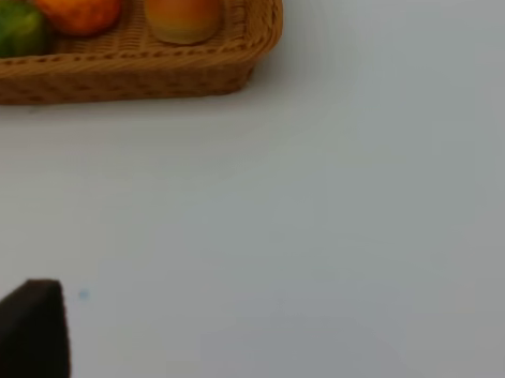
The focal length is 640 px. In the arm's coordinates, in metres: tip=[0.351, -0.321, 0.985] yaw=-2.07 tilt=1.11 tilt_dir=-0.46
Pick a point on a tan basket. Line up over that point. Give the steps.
Tan basket: at (122, 63)
Spot straight below the gripper: below the image
Gap right in the image: about -0.129 m
Gap up in the image: about 0.309 m
Image right, in the arm's axes = (cos(yaw), sin(yaw)) = (cos(-2.07), sin(-2.07)) = (-0.479, -0.878)
Image up, in the arm's axes = (-sin(yaw), cos(yaw)) = (0.878, -0.479)
Move = gap right * image right + gap up * image up = -0.129 * (-0.479, -0.878) + 0.309 * (0.878, -0.479) = (0.333, -0.035) m
Goal = tip + move = (0.351, -0.321) + (0.333, -0.035) = (0.684, -0.356) m
Distance to move = sqrt(0.333^2 + (-0.035)^2) = 0.335 m
Lined up before moving (within 0.02 m)? 0.335 >= 0.02, so no
